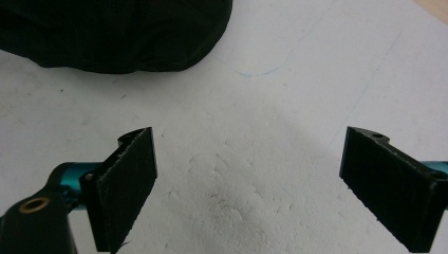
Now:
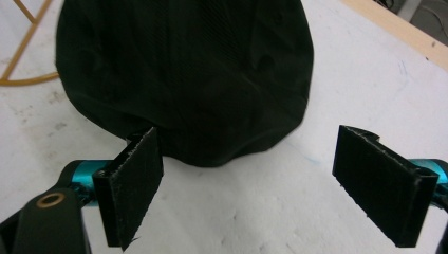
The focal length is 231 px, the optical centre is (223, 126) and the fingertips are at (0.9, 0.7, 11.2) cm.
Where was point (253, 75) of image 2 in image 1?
out of view
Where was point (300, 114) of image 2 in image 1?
[224, 26]
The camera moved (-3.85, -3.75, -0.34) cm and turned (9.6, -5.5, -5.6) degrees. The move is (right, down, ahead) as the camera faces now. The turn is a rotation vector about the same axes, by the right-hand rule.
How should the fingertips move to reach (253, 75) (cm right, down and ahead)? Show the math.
Same point in image 1: out of view, so can't triangulate
Depth by eye: about 15.5 cm
Right of the camera = (x - centre x) * depth / focal length = (253 - 223) * 15.5 / 231 = 2.0 cm
Down from the camera = (y - centre y) * depth / focal length = (75 - 126) * 15.5 / 231 = -3.4 cm
From the fingertips = (right, down, depth) - fingertips = (2.0, -3.4, 15.5) - (0.9, 0.7, 11.2) = (1.1, -4.1, 4.3) cm
Between the fingers? no
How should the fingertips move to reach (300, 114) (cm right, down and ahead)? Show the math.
Same point in image 1: (224, 26)
Lens distortion: small
Corrected for the turn = (224, 26) rotated by (-9.6, 5.5, 5.6) degrees = (253, 70)
Disparity in x = 253 - 300 = -47 px
Pixels from centre = 253 - 223 = 30 px
Depth = (focal length * move right - pixels from centre * move ahead) / disparity = (231 * (-3.85) - 30 * (-0.34)) / (-47) = (-889.35 - (-10.2)) / (-47) = -879.15 / (-47) = 18.7 cm
Right of the camera = (x - centre x) * depth / focal length = (300 - 223) * 18.7 / 231 = 6.2 cm
Down from the camera = (y - centre y) * depth / focal length = (114 - 126) * 18.7 / 231 = -1.0 cm
From the fingertips = (right, down, depth) - fingertips = (6.2, -1.0, 18.7) - (0.9, 0.7, 11.2) = (5.3, -1.7, 7.5) cm
Between the fingers? no
